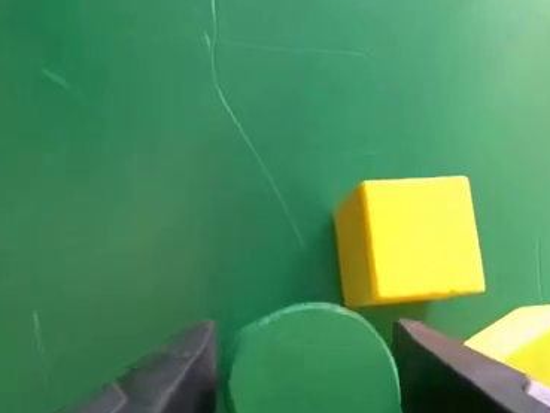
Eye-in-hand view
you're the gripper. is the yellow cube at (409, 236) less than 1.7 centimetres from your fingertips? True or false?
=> False.
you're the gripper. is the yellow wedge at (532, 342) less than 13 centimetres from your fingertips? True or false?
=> True.
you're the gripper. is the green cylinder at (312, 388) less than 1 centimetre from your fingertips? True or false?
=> False.
